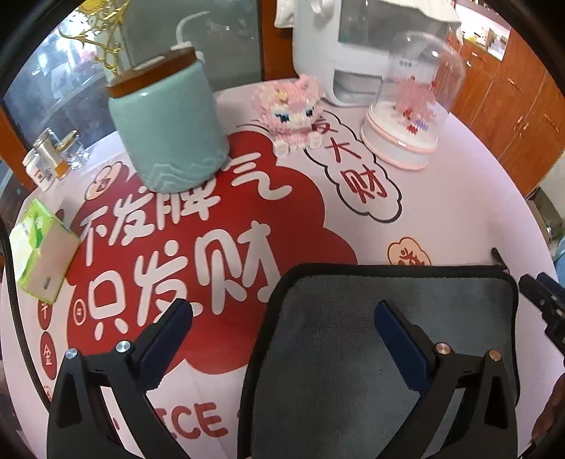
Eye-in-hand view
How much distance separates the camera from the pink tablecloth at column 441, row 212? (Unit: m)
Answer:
about 0.204 m
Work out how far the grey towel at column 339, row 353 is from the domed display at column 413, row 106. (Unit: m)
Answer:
about 0.271 m
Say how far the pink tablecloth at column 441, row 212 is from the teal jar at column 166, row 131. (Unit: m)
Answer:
about 0.298 m
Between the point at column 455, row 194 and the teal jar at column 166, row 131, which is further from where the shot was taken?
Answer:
the point at column 455, row 194
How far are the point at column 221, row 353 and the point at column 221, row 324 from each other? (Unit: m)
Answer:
about 0.023 m
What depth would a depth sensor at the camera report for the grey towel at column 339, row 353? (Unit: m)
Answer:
about 0.136 m
